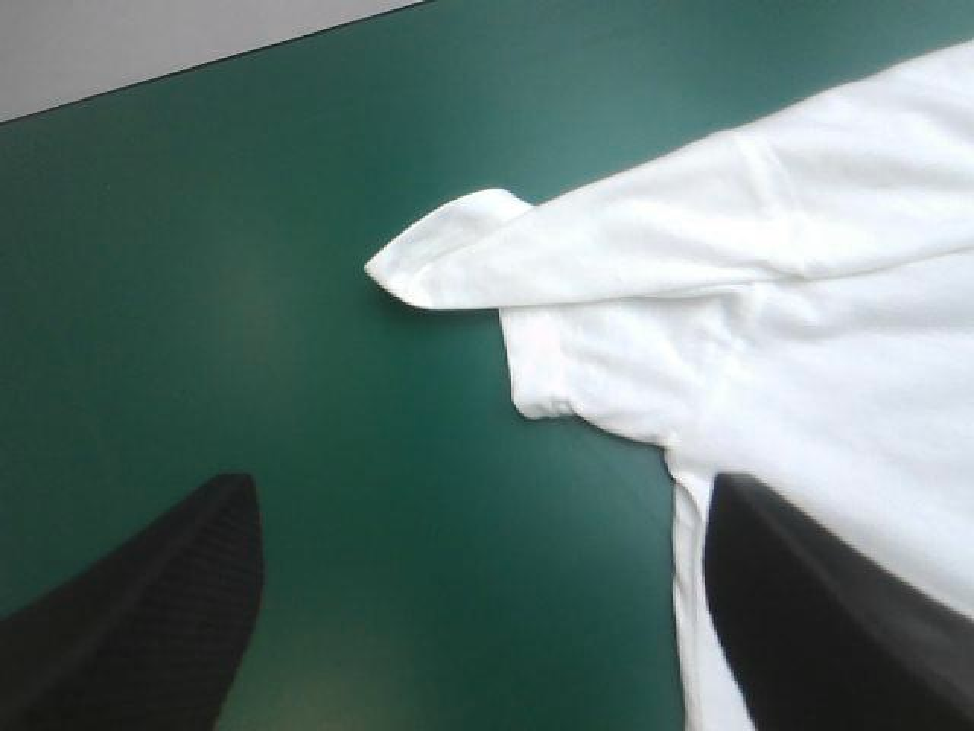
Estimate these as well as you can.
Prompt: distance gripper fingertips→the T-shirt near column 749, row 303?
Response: Around 23.3 centimetres, I'd say.

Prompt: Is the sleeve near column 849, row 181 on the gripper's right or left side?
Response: Should be right.

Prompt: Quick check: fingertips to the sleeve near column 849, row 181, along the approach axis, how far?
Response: The sleeve near column 849, row 181: 22.9 centimetres.

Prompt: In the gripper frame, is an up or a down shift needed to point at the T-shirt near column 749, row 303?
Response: Move down.

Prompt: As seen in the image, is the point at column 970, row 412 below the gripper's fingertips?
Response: No.

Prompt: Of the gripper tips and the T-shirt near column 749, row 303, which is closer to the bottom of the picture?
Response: The gripper tips are nearer the bottom of the picture than the T-shirt near column 749, row 303.

